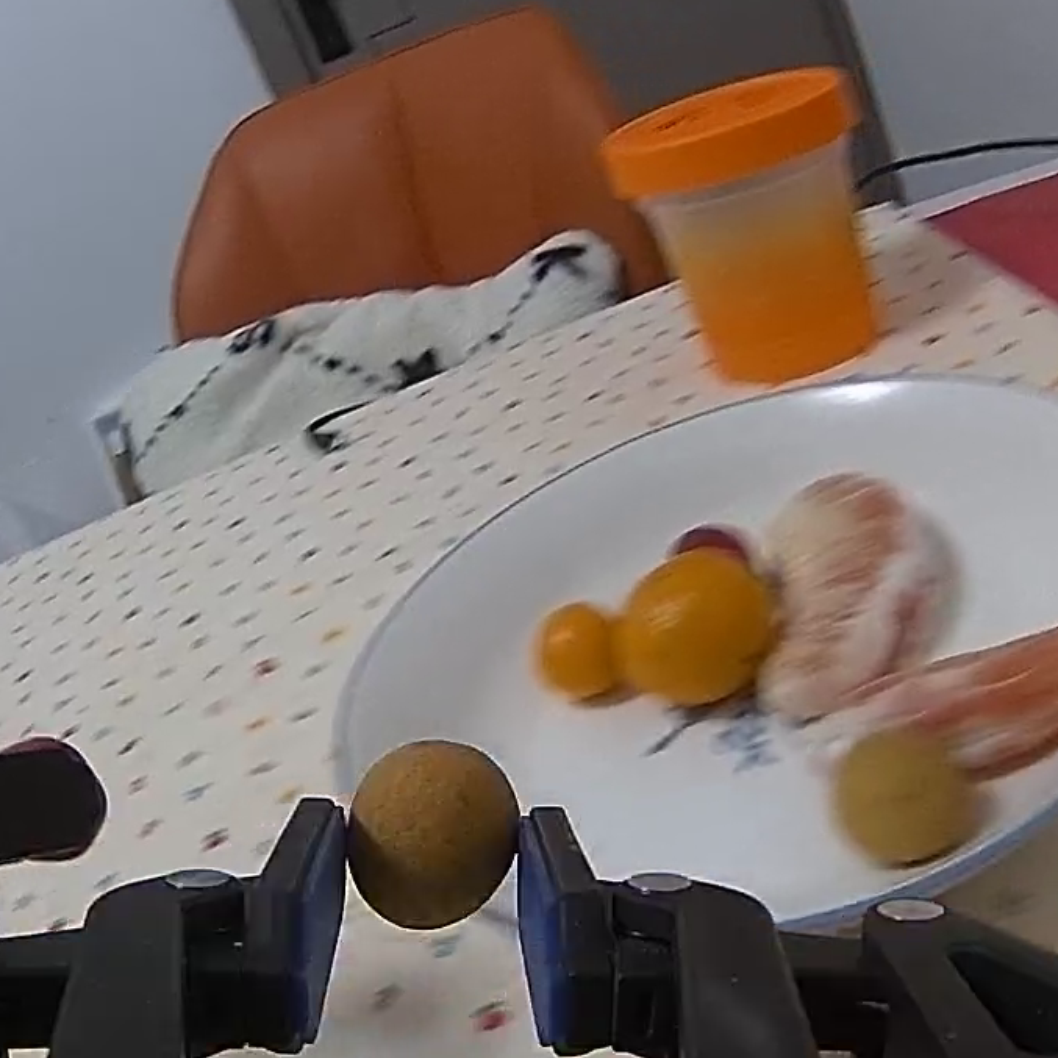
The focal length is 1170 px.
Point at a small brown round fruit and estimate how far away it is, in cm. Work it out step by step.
Pixel: (432, 835)
Edges: (434, 741), (434, 929)
Span in pixels = 929 - 741 = 188 px
True span ≈ 2.2 cm
Distance from the camera = focal length × true span / span in pixels = 1170 × 2.2 / 188 = 13.7 cm
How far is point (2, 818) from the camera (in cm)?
17.3
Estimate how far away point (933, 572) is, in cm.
27.0
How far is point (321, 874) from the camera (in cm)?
11.6
